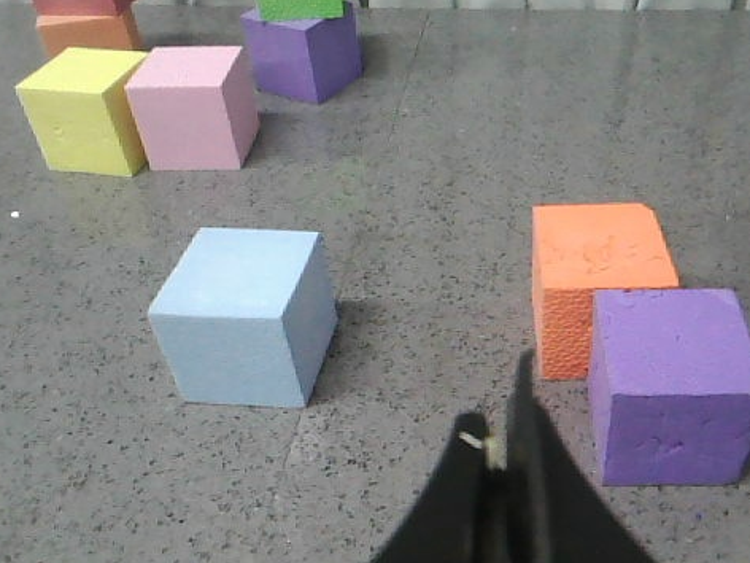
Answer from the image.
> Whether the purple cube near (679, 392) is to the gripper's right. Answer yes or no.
yes
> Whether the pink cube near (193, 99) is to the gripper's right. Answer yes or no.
no
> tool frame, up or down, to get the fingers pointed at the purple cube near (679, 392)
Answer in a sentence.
The gripper should go down.
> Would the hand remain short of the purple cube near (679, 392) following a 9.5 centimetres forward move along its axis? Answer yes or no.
yes
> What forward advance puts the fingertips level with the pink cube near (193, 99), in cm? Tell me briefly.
The pink cube near (193, 99): 39.6 centimetres.
